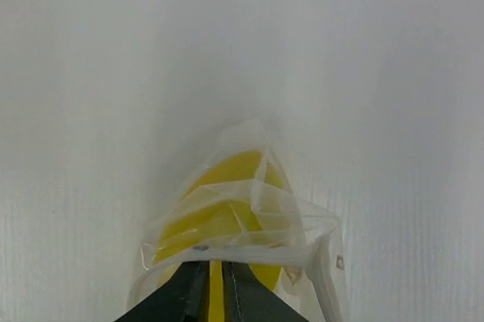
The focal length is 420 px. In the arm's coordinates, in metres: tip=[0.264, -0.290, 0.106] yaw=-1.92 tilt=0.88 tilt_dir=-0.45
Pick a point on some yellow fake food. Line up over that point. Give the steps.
Yellow fake food: at (227, 216)
Spot straight below the gripper: (197, 238)
Gap right in the image ≈ 0.014 m
Gap up in the image ≈ 0.012 m
Image right, in the arm's axes = (cos(yaw), sin(yaw)) = (cos(-1.92), sin(-1.92)) = (-0.342, -0.940)
Image up, in the arm's axes = (-sin(yaw), cos(yaw)) = (0.940, -0.342)
Move = gap right · image right + gap up · image up = 0.014 · (-0.342, -0.940) + 0.012 · (0.940, -0.342) = (0.006, -0.017) m
Goal = tip + move = (0.264, -0.290) + (0.006, -0.017) = (0.270, -0.307) m
Distance to move = √(0.006² + (-0.017)²) = 0.018 m
Already lined up (within 0.02 m)? 0.018 < 0.02, so yes
